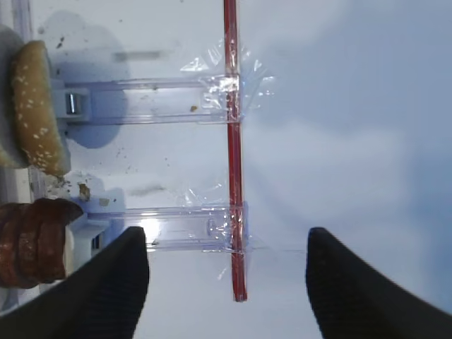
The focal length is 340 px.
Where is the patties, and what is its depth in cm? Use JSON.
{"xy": [31, 240], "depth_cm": 23.4}
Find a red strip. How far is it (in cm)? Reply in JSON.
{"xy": [233, 140], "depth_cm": 28.4}
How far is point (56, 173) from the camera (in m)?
0.224
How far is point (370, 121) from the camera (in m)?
0.279
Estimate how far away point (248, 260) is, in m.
0.295
